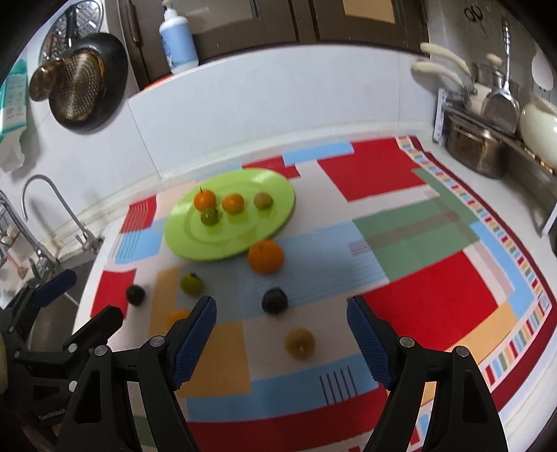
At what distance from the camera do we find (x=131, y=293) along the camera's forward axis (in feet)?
0.751

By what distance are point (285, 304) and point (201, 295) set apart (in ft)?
0.363

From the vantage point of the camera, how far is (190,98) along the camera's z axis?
12.31 inches

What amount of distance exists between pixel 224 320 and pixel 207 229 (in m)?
0.155

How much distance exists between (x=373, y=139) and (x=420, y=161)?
4.76 inches

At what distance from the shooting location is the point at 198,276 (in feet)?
0.861

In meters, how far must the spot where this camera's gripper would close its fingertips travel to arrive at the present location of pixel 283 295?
0.080

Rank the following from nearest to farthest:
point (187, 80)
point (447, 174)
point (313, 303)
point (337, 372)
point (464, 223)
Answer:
point (337, 372) → point (313, 303) → point (464, 223) → point (187, 80) → point (447, 174)

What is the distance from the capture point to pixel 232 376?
0.560 feet

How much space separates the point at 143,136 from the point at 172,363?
448 millimetres

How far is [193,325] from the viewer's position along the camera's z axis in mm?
83

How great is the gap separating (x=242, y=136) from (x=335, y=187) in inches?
8.46

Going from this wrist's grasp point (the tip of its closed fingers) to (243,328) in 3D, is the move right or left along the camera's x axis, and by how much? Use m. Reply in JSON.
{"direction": "left", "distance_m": 0.041}

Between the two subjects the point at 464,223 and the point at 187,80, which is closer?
the point at 464,223

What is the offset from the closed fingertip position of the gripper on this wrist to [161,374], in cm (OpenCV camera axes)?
(-4.1, 0.9, -7.6)

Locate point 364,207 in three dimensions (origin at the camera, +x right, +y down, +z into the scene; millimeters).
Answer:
(124, -48, 303)

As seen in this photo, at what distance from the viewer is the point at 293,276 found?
241 mm

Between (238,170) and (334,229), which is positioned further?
(238,170)

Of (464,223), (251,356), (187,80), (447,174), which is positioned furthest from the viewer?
(447,174)

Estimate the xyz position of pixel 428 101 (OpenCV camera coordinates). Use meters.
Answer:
(0.382, -0.362, 0.374)

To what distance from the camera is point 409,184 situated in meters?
0.326

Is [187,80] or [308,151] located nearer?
[187,80]

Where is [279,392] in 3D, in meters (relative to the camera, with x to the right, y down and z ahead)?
(-0.002, 0.136, 0.156)

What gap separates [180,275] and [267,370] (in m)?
0.174

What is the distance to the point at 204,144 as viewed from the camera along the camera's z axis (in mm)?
389

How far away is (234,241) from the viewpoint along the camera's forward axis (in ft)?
0.920

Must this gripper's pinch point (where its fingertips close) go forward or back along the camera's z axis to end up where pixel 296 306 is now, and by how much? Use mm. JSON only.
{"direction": "forward", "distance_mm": 87}
